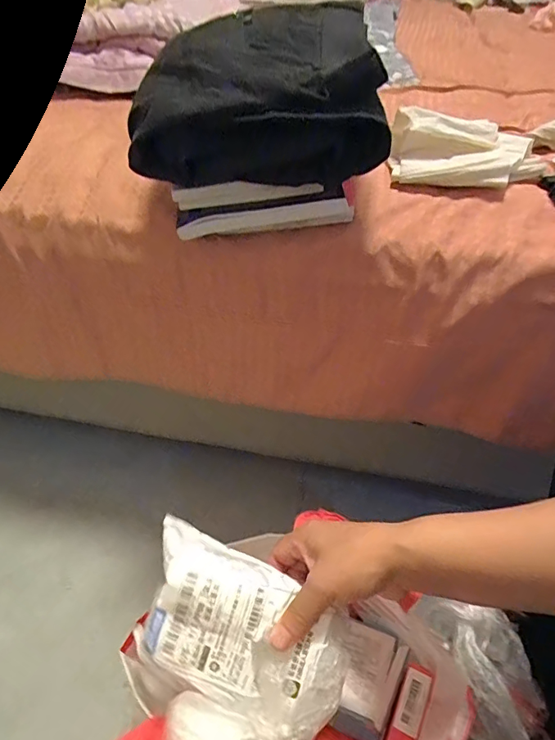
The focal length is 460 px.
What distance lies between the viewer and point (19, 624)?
2.176ft

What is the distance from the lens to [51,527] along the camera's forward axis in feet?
2.50

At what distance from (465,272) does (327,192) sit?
0.510ft

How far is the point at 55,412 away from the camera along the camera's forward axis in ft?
2.75

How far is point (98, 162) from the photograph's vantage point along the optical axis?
58.1 cm

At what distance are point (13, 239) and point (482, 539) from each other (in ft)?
1.89

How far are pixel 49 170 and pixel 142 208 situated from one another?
0.15 m

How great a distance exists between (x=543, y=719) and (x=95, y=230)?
2.411 feet

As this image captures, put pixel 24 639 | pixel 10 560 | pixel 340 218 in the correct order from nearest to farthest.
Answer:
pixel 340 218 → pixel 24 639 → pixel 10 560

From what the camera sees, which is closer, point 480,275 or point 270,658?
point 270,658

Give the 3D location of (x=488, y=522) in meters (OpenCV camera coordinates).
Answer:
(0.142, 0.103, 0.311)

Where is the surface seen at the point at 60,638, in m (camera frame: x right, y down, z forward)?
(-0.308, 0.380, 0.645)

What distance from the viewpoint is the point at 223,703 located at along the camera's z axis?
1.067 feet

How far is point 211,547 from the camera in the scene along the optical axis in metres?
0.36

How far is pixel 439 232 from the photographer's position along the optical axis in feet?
1.53

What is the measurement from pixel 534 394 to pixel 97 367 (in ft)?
1.83

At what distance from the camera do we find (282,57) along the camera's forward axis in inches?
16.78

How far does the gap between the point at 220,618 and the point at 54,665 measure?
45.1cm

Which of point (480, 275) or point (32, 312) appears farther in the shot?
point (32, 312)

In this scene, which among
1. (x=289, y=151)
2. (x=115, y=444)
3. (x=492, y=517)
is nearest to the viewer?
(x=492, y=517)

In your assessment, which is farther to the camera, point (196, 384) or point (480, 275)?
point (196, 384)

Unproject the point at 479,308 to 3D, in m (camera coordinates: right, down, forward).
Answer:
(0.201, -0.062, 0.466)

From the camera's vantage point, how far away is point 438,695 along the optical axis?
0.41 meters
